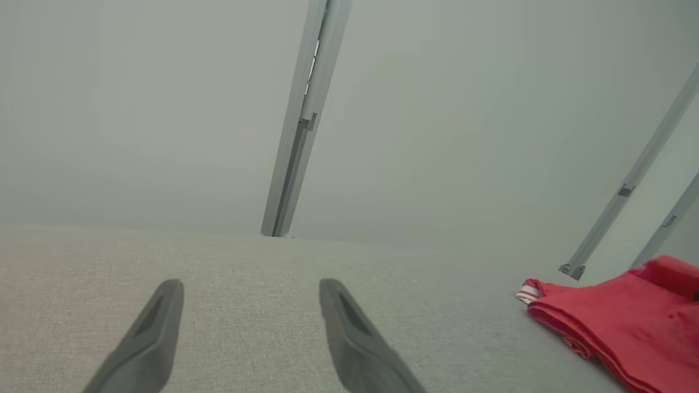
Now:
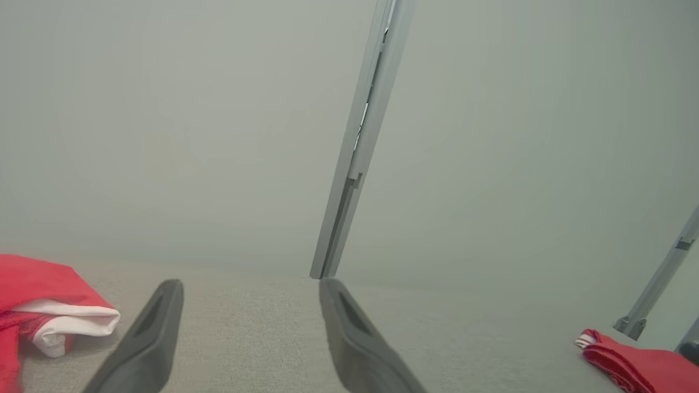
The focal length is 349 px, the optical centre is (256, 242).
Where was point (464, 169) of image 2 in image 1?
[425, 110]
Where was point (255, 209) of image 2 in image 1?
[195, 154]
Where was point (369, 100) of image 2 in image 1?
[326, 23]
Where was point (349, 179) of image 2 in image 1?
[302, 120]
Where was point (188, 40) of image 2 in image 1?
out of view
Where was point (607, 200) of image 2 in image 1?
[562, 146]
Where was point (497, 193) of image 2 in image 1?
[458, 137]
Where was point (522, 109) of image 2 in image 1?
[490, 42]
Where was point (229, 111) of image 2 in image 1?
[157, 29]
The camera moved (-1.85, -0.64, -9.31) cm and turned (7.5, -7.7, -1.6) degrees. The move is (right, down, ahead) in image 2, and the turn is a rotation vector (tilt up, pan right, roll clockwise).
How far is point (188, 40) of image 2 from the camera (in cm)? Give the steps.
Match in image 1: out of view, so can't triangulate
Estimated depth ≈ 64.8 cm
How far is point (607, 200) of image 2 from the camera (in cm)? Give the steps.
Match in image 1: (562, 146)
Lens distortion: too large to triangulate
Estimated depth ≈ 81.9 cm
